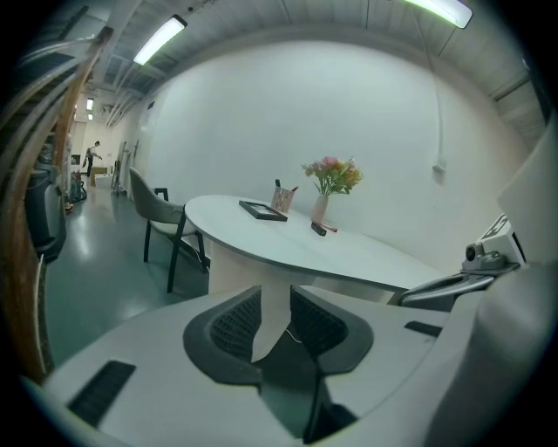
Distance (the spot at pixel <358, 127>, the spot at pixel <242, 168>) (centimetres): 80.5
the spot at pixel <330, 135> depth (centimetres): 68.0
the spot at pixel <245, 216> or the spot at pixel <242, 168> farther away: spot at pixel <242, 168>
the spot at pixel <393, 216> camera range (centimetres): 62.5
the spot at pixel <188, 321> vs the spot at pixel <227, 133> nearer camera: spot at pixel <188, 321>
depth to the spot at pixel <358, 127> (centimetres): 61.5
